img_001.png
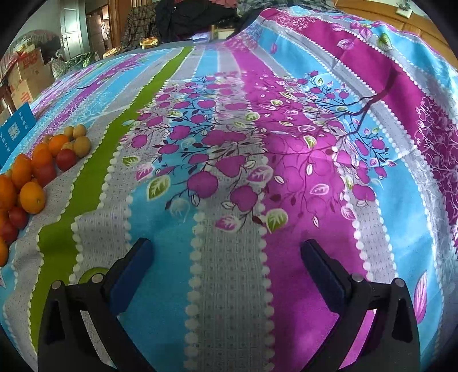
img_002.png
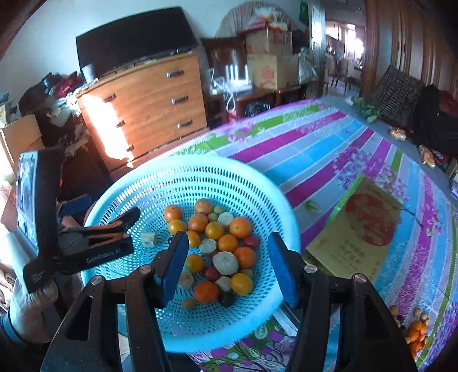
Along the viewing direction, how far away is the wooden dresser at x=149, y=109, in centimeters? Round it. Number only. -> 90
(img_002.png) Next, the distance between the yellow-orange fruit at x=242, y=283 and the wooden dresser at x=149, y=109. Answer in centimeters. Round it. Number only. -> 104
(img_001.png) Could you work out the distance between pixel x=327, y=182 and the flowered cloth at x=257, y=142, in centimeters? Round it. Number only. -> 7
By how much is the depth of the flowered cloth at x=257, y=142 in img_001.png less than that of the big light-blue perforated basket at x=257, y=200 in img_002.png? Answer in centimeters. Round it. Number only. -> 17
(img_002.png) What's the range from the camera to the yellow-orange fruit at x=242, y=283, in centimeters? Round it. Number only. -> 24
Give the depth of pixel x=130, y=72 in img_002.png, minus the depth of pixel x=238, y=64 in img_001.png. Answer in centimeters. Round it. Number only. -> 35
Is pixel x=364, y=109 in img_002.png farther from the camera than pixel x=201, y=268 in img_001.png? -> yep
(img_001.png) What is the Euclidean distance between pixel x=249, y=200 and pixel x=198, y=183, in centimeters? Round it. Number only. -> 4
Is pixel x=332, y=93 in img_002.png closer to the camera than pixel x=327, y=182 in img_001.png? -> nope
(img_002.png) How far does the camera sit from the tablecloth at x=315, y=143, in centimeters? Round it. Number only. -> 56
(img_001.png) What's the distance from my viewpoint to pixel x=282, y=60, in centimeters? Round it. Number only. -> 35
